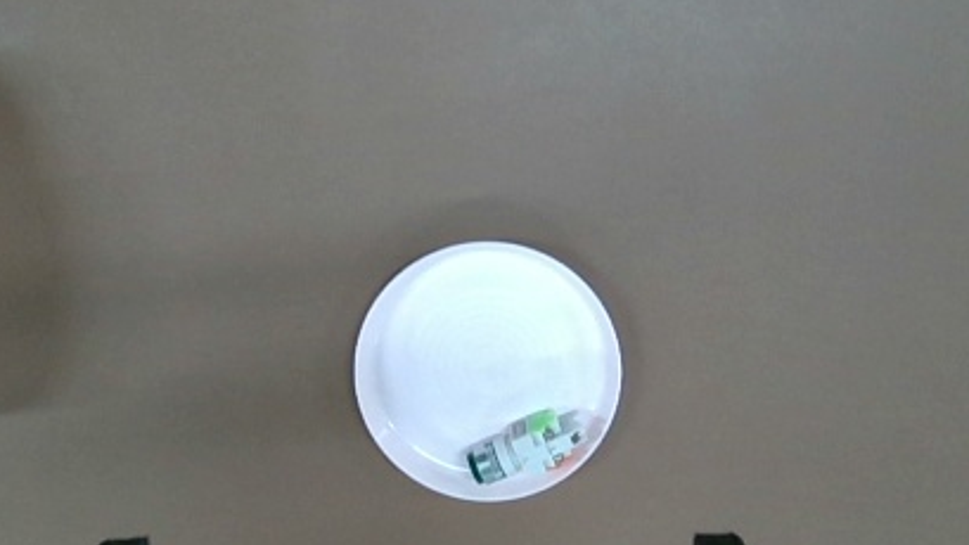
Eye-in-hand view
Query: teleop here, will the white plate fit between the pads at 35 cm open? Reply YES or NO.
Result: YES
